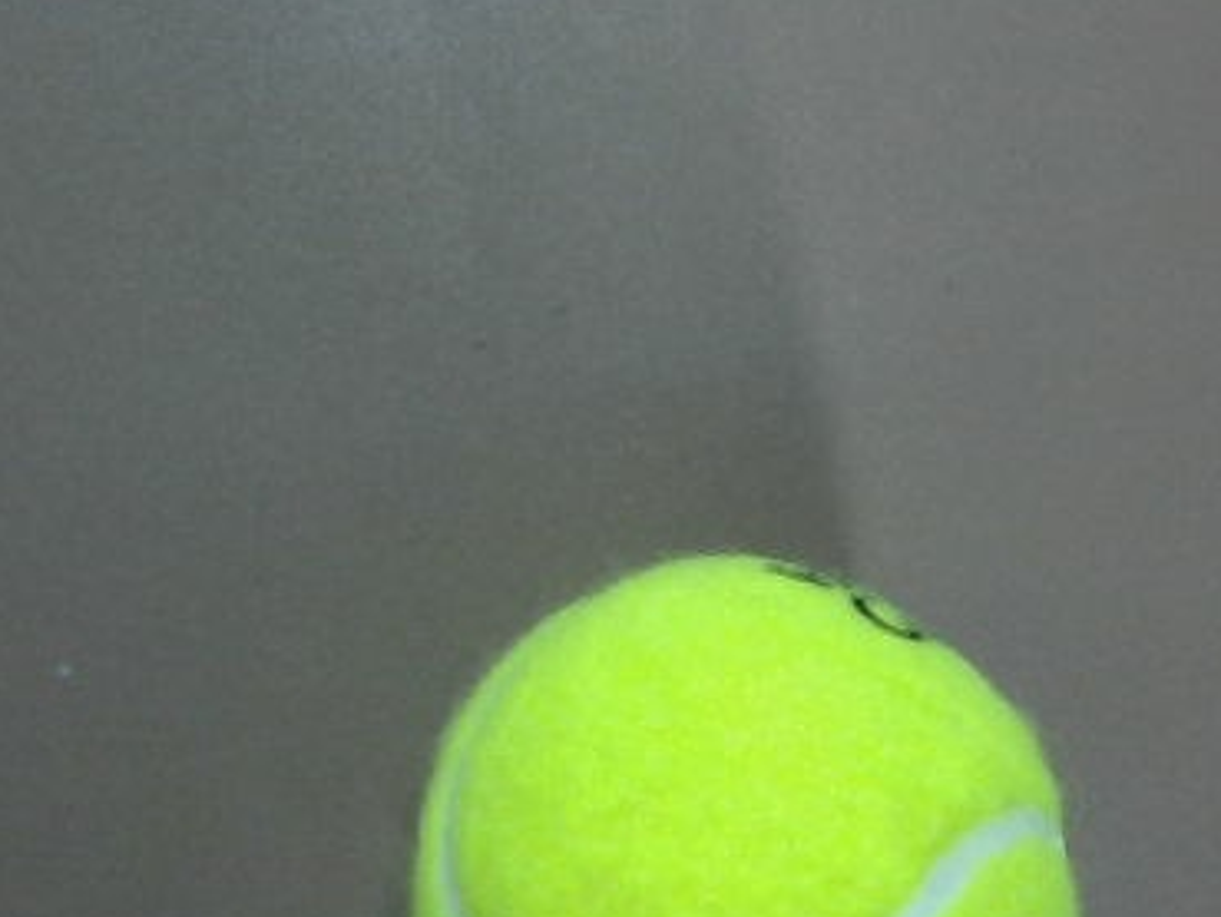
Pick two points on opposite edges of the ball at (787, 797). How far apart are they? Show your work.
True span ≈ 6.6 cm
Edges: (425, 797), (1057, 797)
Span in pixels = 1057 − 425 = 632 px
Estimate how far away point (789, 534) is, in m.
0.205
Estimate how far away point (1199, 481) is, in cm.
21.6
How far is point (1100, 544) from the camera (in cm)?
21.2
